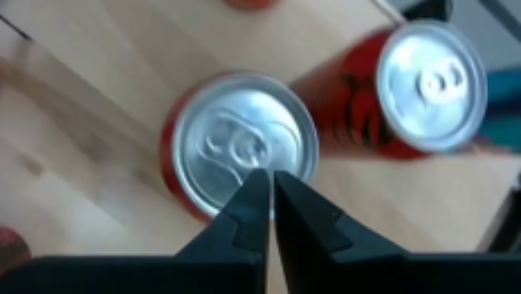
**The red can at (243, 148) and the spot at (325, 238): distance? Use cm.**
Measured point to point, the red can at (243, 148) and the spot at (325, 238) are 6 cm apart.

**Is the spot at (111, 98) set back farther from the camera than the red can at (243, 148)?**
yes

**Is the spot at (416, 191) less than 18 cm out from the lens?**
no

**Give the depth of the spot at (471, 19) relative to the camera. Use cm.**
Looking through the camera, the spot at (471, 19) is about 139 cm away.

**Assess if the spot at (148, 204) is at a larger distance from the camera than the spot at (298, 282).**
yes

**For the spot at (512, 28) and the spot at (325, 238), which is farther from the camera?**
Looking at the spot at (512, 28) and the spot at (325, 238), the one further back is the spot at (512, 28).

